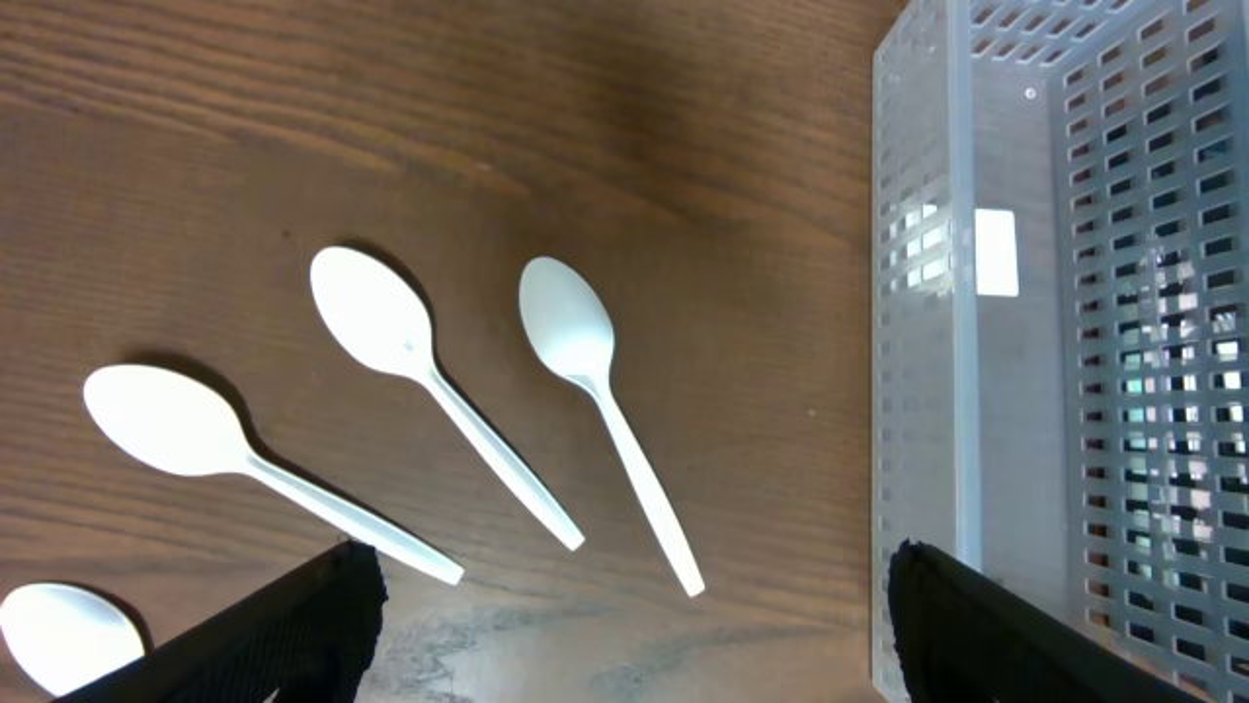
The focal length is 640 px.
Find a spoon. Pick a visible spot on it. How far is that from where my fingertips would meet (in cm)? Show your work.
Where the fingertips would meet: at (622, 577), depth ≈ 9.5 cm
Spoon: at (162, 416), depth ≈ 26.2 cm
Ahead = object depth − fingertip depth = 26.2 − 9.5 = 16.7 cm
Right of the fingertips ≈ -19.4 cm
Down from the fingertips ≈ -0.7 cm
Straight-line distance = √(ahead² + right² + down²) = √(16.7² + (-19.4)² + (-0.7)²) = 25.6 cm
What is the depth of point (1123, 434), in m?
0.29
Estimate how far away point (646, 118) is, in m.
0.31
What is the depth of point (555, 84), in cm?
30.9
